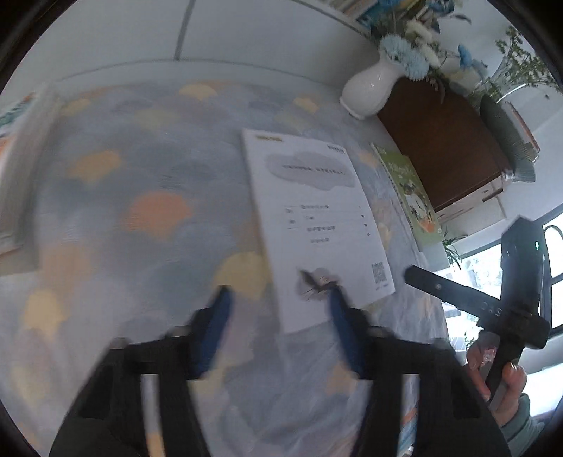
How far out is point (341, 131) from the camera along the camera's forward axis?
13.31 inches

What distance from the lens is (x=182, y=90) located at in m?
0.228

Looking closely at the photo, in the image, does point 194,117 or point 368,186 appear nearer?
point 194,117

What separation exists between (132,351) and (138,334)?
0.081m

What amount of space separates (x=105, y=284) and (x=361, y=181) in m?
0.331

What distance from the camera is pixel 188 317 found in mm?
145

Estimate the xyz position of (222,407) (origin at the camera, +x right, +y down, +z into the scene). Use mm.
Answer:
(-45, 136, 126)

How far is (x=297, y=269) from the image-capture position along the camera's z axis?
0.199 metres

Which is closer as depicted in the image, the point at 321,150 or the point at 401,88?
the point at 321,150

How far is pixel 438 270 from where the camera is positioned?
329 mm

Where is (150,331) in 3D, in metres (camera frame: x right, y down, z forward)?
(-0.095, 0.072, 0.128)

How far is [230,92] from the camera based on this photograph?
10.31 inches

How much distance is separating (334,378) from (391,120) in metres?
0.565

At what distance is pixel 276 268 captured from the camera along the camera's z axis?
0.191 m

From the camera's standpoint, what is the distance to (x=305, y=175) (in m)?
0.250

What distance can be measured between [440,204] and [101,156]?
0.595 metres

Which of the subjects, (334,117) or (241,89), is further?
(334,117)

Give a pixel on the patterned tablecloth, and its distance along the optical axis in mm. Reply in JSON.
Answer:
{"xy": [140, 197], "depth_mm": 159}
